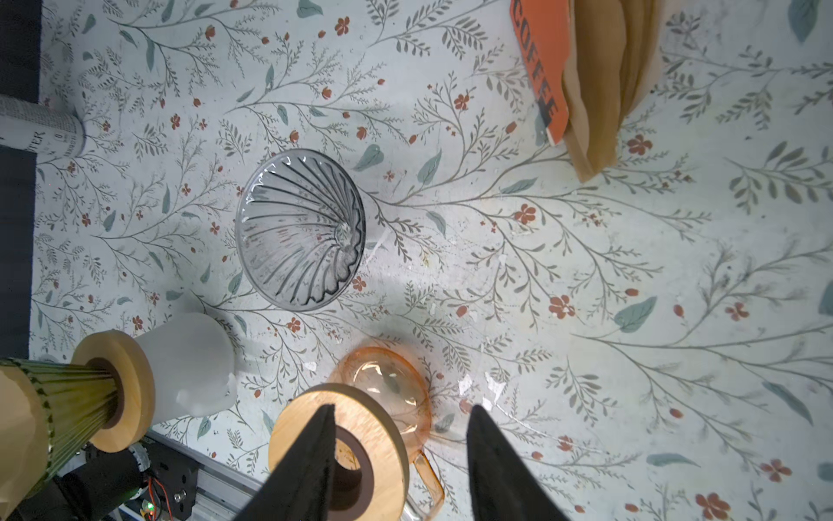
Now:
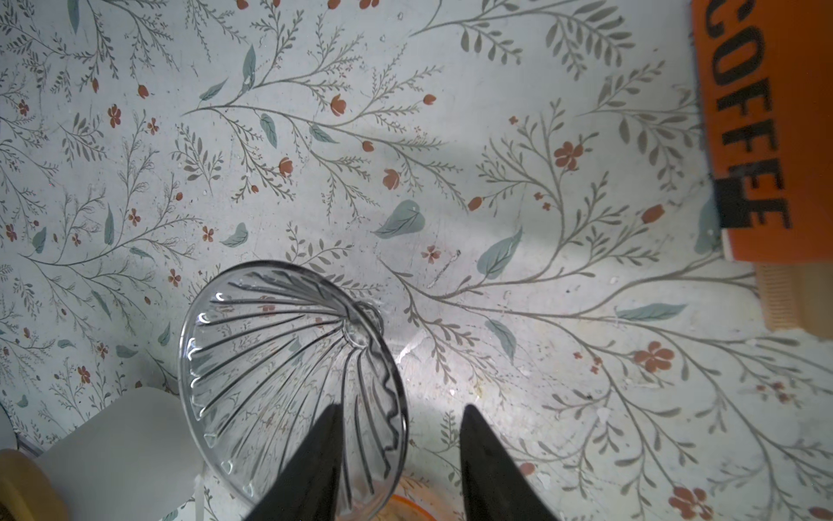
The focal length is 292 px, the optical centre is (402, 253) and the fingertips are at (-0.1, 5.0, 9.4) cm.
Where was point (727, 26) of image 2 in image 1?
[519, 20]
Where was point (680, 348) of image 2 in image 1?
[538, 205]
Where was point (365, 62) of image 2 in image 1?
[342, 65]
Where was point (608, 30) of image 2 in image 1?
[473, 31]
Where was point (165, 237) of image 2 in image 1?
[209, 199]
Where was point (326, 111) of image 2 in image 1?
[319, 97]
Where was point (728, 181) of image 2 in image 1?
[540, 99]
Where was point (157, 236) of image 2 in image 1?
[203, 200]
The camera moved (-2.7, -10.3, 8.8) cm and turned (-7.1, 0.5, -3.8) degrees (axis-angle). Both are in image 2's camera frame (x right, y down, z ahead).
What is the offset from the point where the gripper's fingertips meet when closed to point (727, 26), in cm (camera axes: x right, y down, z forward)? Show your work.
Match in image 1: (519, 20)
Lens distortion: small
Without the rotation = (519, 20) rotated by (7.1, -0.5, 3.8) degrees = (548, -35)
Disparity in x = 548 - 727 = -179 px
Pixels from centre = 548 - 402 = 146 px
Depth = (focal length · move right - pixels from centre · move ahead) / disparity = (292 · (-2.7) - 146 · 8.8) / (-179) = (-788.4 - 1284.8) / (-179) = -2073.2 / (-179) = 11.6 cm
Right of the camera ≈ 13.0 cm
Down from the camera ≈ -8.4 cm
From the fingertips = (right, down, depth) - fingertips = (13.0, -8.4, 11.6) - (-0.1, 5.0, 9.4) = (13.1, -13.4, 2.2) cm
Between the fingers? no
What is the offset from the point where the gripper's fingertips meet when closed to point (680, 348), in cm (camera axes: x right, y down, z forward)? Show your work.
Match in image 1: (538, 205)
Lens distortion: small
Without the rotation = (538, 205) rotated by (7.1, -0.5, 3.8) degrees = (543, 177)
Disparity in y = 177 - 348 = -171 px
Pixels from centre = 177 - 253 = -76 px
Depth = (focal length · move down - pixels from centre · move ahead) / disparity = (292 · (-10.3) - (-76) · 8.8) / (-171) = (-3007.6 - (-668.8)) / (-171) = -2338.8 / (-171) = 13.7 cm
Right of the camera ≈ 13.1 cm
Down from the camera ≈ 4.2 cm
From the fingertips = (right, down, depth) - fingertips = (13.1, 4.2, 13.7) - (-0.1, 5.0, 9.4) = (13.2, -0.8, 4.3) cm
Between the fingers? no
